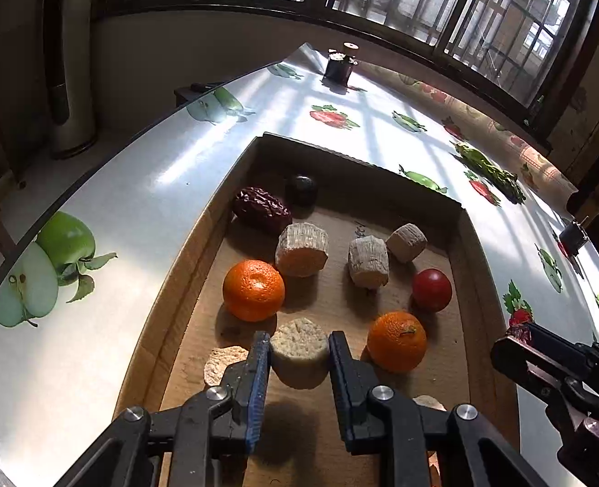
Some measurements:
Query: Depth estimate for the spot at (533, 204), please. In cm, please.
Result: Looks like 45.3 cm.
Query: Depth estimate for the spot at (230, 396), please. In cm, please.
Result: Looks like 7.4 cm.
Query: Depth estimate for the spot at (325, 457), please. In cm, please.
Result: Looks like 10.9 cm.
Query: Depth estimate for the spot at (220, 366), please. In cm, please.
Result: Looks like 11.5 cm.
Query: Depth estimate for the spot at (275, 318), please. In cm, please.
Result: Looks like 15.5 cm.
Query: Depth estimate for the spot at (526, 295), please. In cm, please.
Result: Looks like 24.0 cm.
